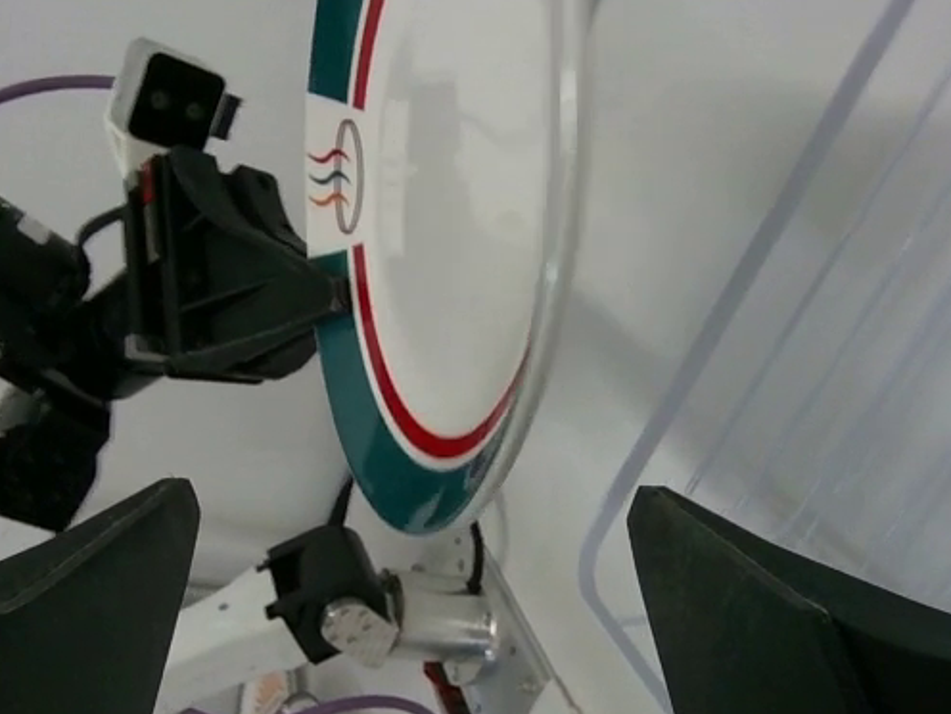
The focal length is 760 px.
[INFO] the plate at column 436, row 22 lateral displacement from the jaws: right 8 millimetres
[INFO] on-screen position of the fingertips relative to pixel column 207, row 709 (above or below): above
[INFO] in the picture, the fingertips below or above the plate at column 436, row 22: below
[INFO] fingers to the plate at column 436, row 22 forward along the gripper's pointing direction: 135 millimetres
